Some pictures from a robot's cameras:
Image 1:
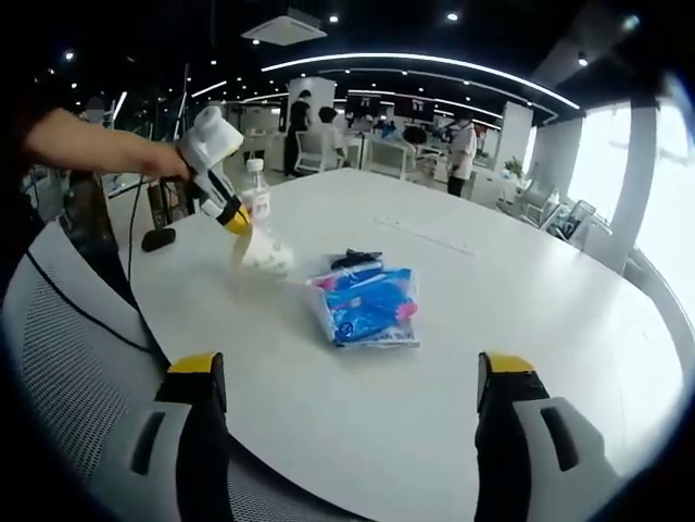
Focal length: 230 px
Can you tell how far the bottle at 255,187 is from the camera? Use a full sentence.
The depth of the bottle at 255,187 is 39.4 cm.
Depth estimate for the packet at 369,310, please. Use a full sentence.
Relative to the camera, the packet at 369,310 sits at a depth of 29.2 cm.
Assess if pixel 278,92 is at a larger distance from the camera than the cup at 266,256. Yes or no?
Yes.
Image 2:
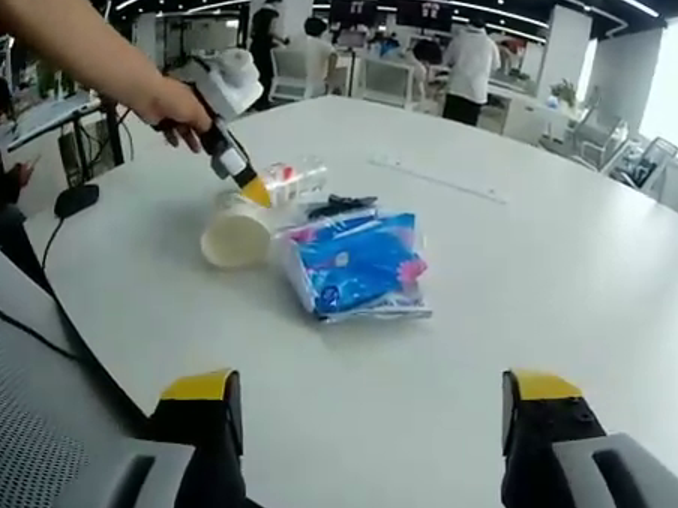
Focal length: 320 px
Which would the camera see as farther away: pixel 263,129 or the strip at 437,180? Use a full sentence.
Measured from the camera, the farther of pixel 263,129 and the strip at 437,180 is pixel 263,129.
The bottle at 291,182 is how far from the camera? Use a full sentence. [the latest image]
The depth of the bottle at 291,182 is 43.8 cm.
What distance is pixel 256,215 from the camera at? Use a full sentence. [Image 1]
Looking through the camera, pixel 256,215 is about 41.1 cm away.
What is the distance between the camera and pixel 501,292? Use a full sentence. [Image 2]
The camera sees pixel 501,292 at a depth of 33.3 cm.
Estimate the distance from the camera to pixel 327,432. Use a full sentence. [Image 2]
The depth of pixel 327,432 is 20.7 cm.
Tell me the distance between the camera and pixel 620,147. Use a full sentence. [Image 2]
The camera's distance to pixel 620,147 comes out to 173.0 cm.
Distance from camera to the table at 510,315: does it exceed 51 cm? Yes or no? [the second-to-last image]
No.
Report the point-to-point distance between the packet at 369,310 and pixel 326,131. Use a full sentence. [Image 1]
The distance of the packet at 369,310 from pixel 326,131 is about 275.9 cm.
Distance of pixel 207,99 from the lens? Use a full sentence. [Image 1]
The camera is separated from pixel 207,99 by 429.3 cm.
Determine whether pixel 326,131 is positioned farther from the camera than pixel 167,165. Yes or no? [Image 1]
Yes.
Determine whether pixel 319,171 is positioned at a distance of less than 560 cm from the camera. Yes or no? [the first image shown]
Yes.
